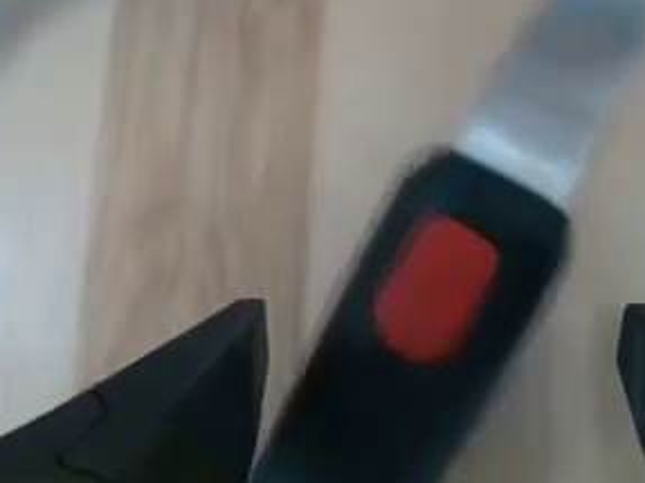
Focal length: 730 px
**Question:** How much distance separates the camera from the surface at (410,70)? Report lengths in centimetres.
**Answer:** 13.1 centimetres.

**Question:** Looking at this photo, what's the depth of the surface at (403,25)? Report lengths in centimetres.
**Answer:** 13.3 centimetres.

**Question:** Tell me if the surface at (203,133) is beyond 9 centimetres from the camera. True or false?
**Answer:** True.

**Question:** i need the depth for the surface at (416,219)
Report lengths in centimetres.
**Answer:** 10.1 centimetres.

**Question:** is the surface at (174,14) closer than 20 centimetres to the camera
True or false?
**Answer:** True.

